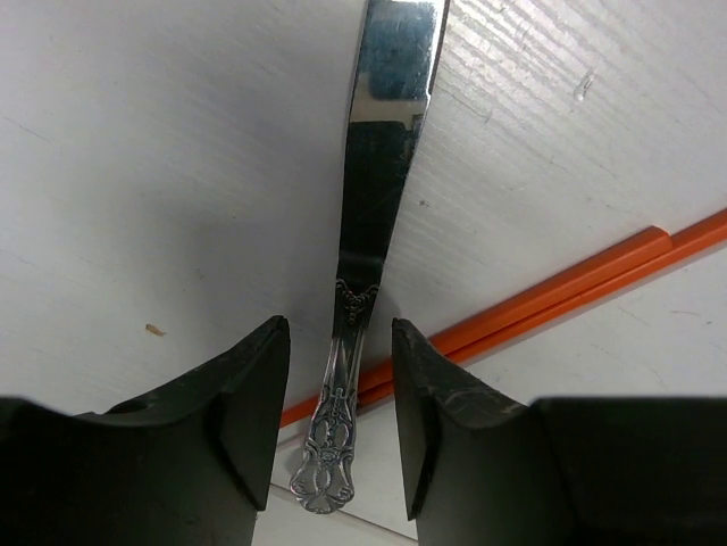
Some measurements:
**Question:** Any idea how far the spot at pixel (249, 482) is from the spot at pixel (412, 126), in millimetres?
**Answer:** ~97mm

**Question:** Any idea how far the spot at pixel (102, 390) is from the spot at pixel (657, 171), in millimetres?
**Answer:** ~204mm

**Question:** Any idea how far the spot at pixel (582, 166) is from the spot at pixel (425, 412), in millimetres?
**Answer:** ~93mm

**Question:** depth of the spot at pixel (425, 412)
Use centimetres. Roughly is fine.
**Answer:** 8cm or so.

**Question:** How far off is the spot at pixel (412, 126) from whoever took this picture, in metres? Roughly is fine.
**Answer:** Around 0.12m.

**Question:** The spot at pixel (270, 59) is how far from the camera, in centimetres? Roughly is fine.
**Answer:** Maybe 12cm.

